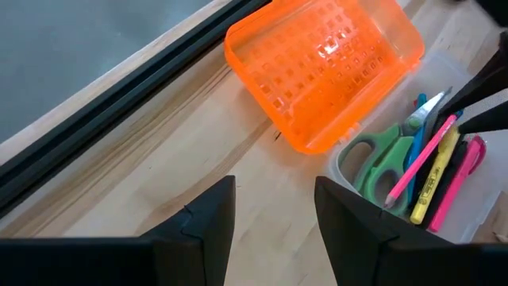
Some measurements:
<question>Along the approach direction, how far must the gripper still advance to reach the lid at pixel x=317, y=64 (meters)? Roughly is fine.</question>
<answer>I'd say 0.19 m.</answer>
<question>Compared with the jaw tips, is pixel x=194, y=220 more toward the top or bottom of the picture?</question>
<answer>Pixel x=194, y=220 is nearer the bottom of the picture than the jaw tips.</answer>
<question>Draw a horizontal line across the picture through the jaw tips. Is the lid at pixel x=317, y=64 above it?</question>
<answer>Yes.</answer>
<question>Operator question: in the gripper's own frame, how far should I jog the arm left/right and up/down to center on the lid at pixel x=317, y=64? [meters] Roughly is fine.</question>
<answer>Move the gripper 0.06 m to the right and 0.04 m up.</answer>
